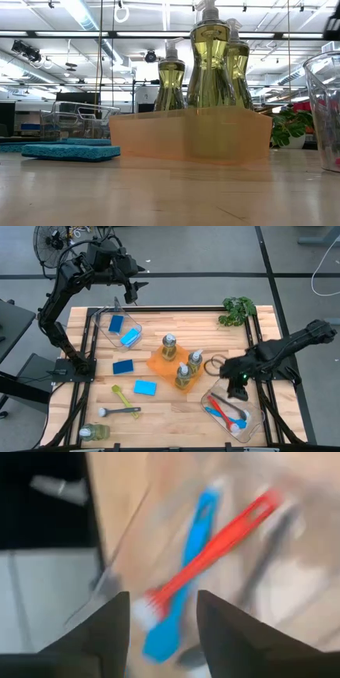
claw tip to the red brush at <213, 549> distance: 17.3 centimeters
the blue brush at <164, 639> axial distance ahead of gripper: 16.0 centimeters
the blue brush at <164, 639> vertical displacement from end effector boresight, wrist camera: 14.7 centimeters down
